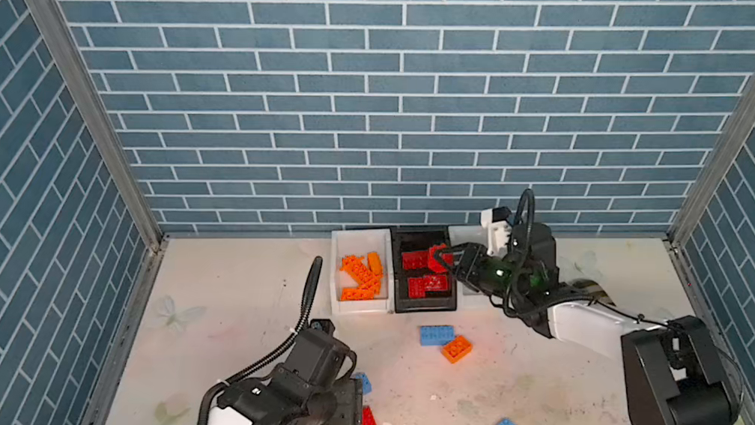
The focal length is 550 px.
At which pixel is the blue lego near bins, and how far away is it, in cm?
(440, 334), 104.7 cm
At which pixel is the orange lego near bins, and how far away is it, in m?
(458, 348), 1.033 m
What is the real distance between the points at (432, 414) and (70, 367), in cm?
64.2
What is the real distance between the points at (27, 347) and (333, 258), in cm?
53.0
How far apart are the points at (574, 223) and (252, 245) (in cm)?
73.0
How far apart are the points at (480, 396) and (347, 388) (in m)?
0.328
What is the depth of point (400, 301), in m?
1.062
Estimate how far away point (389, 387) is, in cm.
99.8
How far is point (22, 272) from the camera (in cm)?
83.4
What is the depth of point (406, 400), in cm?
97.4
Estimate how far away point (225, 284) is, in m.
1.146
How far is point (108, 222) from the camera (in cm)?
109.1
